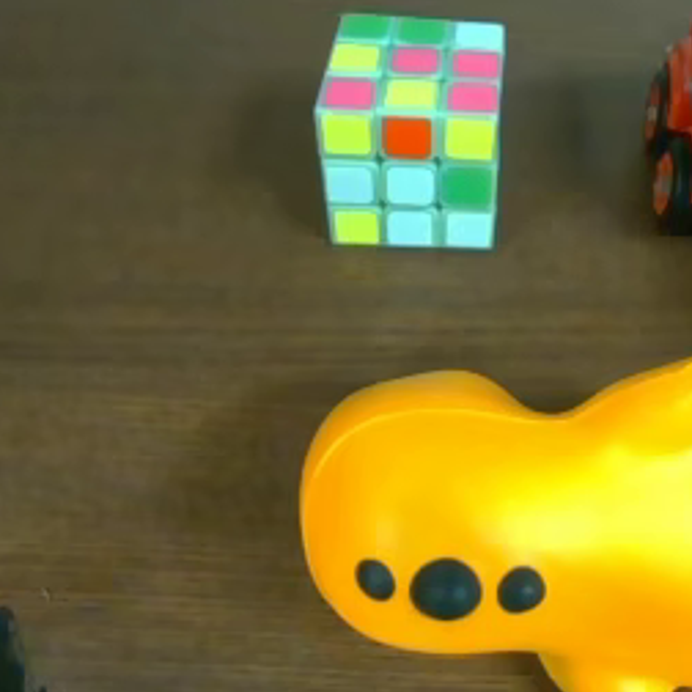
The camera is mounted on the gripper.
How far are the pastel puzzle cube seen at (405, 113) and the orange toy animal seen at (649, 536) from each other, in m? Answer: 0.146
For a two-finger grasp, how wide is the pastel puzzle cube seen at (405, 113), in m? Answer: 0.054
